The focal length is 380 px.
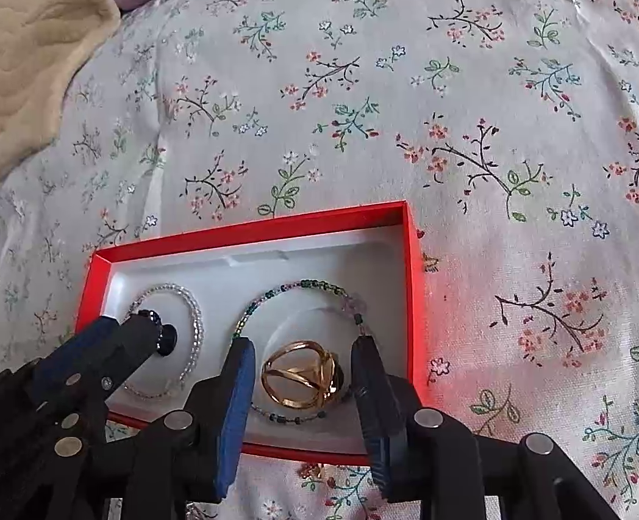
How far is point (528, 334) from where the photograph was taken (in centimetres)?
14.6

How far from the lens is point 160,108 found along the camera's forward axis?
0.981ft

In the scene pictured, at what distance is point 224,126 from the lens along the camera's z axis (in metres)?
0.27

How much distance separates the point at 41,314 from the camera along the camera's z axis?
28.2 cm

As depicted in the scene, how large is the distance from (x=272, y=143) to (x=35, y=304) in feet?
0.94

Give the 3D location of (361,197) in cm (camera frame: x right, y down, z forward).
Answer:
(2.3, -3.4, 20.4)

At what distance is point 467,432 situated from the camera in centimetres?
7.3

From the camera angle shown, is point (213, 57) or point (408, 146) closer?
point (408, 146)

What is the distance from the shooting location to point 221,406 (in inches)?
3.32

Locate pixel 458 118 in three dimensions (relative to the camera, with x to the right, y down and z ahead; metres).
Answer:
(0.080, -0.080, 0.193)

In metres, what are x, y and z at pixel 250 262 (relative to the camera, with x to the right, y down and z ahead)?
(-0.032, 0.001, 0.174)

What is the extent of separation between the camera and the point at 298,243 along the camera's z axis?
16.1cm

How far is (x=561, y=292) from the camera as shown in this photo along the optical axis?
0.14 meters

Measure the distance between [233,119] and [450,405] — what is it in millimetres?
242

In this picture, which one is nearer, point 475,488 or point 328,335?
point 475,488

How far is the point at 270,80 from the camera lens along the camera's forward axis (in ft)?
0.85

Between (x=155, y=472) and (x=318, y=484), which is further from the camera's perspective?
(x=318, y=484)

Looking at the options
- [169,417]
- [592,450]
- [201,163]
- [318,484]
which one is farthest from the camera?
[201,163]

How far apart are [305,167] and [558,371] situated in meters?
0.18

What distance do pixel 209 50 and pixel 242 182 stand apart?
0.14 meters

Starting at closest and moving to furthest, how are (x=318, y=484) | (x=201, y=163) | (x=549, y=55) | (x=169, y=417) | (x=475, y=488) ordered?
(x=475, y=488)
(x=169, y=417)
(x=318, y=484)
(x=549, y=55)
(x=201, y=163)

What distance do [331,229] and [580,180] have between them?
133mm

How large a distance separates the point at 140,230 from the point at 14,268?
0.30 meters
